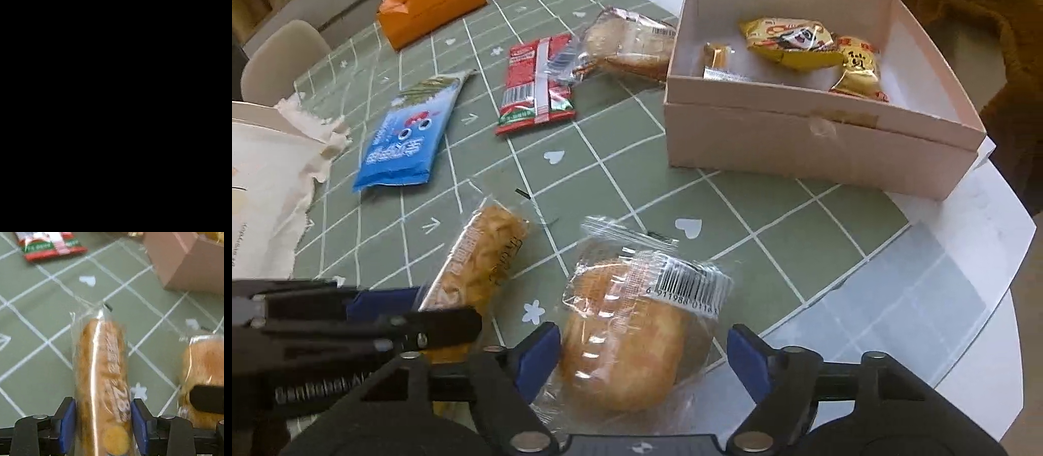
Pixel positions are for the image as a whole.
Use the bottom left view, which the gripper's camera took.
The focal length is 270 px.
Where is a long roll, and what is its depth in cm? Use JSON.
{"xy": [101, 376], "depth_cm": 13.9}
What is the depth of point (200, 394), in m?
0.161
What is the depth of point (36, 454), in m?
0.074
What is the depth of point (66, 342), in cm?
20.1
